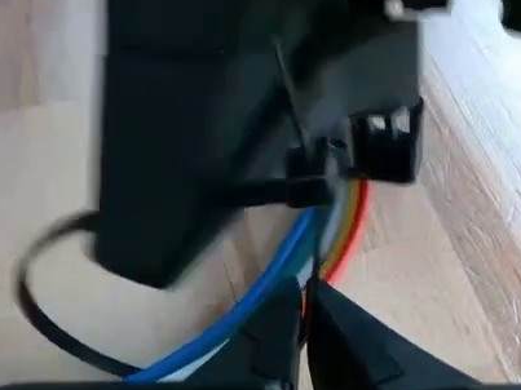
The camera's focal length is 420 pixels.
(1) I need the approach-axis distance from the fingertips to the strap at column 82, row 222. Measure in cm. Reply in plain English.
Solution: 5.6 cm along the approach axis.
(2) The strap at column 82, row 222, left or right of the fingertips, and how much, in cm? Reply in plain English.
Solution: Looks like 8.2 cm left.
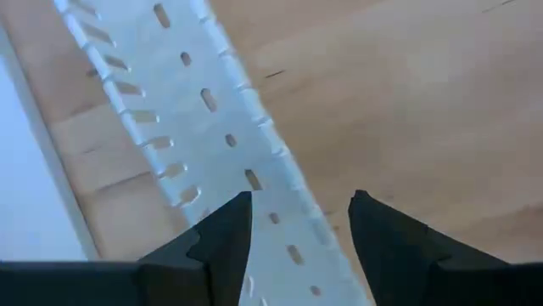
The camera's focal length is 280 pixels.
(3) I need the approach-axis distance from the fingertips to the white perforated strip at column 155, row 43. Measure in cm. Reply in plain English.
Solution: 6.6 cm along the approach axis.
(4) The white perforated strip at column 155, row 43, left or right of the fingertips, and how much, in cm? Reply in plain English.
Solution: Looks like 7.6 cm left.
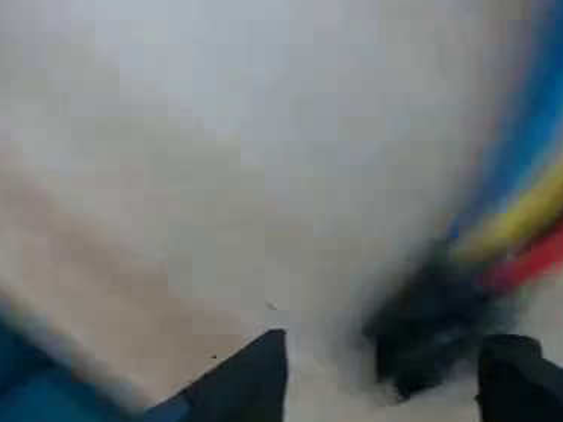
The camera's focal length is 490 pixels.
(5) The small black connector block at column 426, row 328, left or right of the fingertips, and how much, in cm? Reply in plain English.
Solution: Looks like 0.7 cm right.
